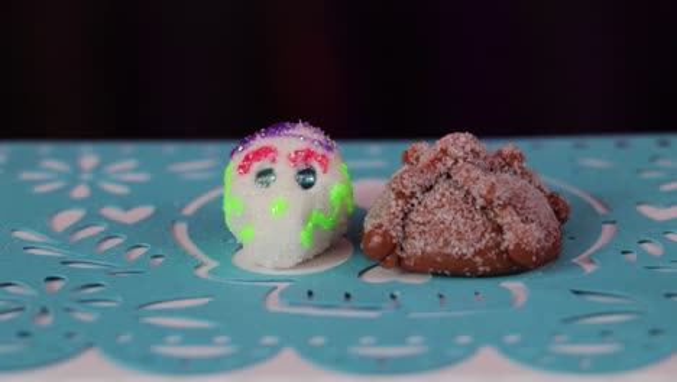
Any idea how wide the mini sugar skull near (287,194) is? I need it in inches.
0.9 in.
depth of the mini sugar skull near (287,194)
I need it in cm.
32.2 cm.
